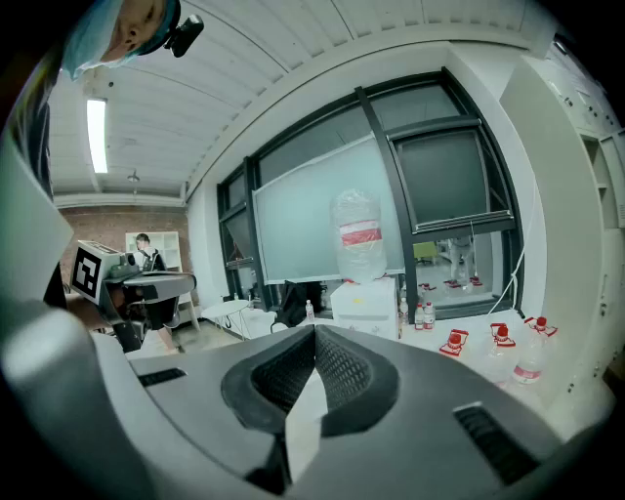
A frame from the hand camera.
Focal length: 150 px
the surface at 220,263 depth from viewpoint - 2.4 m
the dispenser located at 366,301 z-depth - 0.6 m
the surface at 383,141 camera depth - 1.0 m
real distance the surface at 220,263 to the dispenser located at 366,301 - 2.7 m
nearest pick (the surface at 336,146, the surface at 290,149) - the surface at 336,146
